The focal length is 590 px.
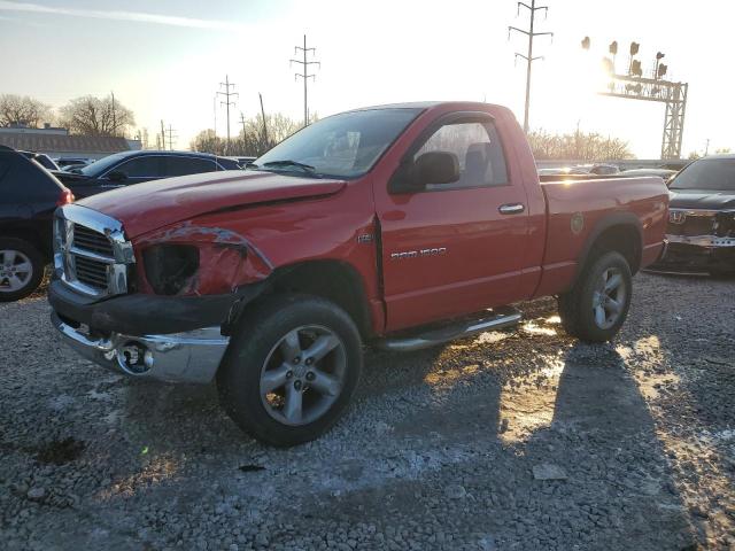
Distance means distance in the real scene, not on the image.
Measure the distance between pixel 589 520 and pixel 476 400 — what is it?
55.3 inches

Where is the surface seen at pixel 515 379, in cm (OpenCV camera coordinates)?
(112, 79, 449)

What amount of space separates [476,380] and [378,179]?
1.80m

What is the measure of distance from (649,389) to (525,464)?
1.62m

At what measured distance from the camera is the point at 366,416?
12.6ft

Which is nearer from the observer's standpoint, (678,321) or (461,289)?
(461,289)

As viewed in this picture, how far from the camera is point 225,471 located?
3141 mm

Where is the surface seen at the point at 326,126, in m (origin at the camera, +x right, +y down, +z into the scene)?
(-0.31, -1.14, 4.55)

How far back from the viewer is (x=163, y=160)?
1048cm

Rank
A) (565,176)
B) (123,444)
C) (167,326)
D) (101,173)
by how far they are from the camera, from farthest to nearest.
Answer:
1. (101,173)
2. (565,176)
3. (123,444)
4. (167,326)

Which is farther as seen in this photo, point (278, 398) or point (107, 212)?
point (278, 398)

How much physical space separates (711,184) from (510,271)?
688cm

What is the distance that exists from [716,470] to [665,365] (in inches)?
69.0

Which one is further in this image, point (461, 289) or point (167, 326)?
point (461, 289)

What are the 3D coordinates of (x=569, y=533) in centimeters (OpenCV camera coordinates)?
(90, 115, 265)

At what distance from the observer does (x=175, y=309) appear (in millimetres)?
2879

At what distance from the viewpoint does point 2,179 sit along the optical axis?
688 cm

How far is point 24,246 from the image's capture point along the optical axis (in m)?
6.90

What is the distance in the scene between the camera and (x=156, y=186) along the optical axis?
11.7 feet

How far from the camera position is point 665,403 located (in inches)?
160

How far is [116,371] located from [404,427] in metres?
1.70

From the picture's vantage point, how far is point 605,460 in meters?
3.28

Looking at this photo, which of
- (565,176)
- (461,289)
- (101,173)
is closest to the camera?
(461,289)
